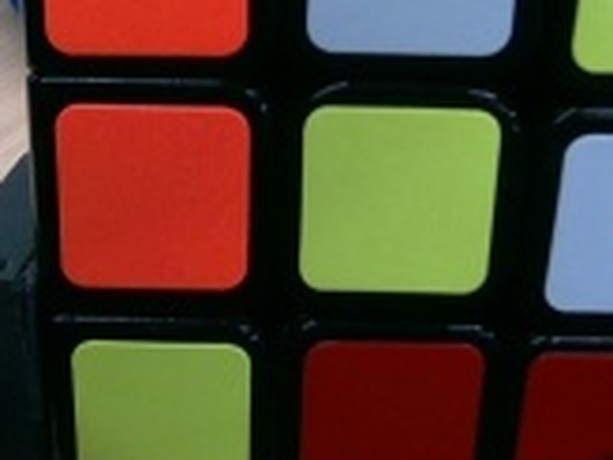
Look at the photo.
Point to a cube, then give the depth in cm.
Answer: (398, 166), 6.8 cm
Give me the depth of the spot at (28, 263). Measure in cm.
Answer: 7.4 cm
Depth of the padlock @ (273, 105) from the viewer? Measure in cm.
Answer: No padlock visible
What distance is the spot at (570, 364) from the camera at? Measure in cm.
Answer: 7.5 cm
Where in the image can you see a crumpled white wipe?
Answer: Crumpled white wipe not visible
